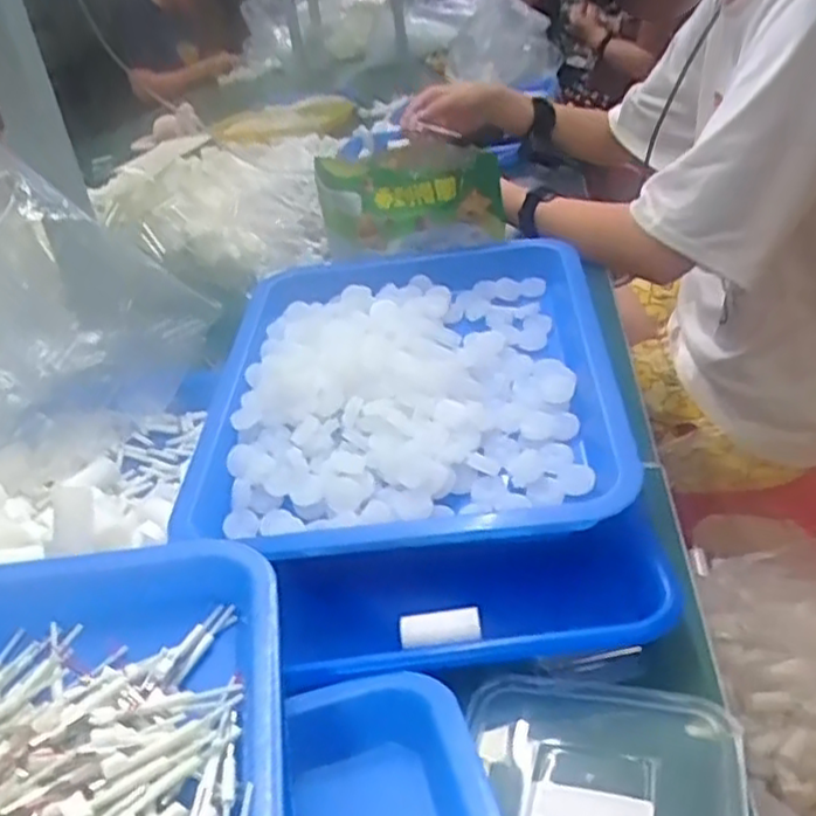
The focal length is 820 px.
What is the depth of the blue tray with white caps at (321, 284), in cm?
56.6
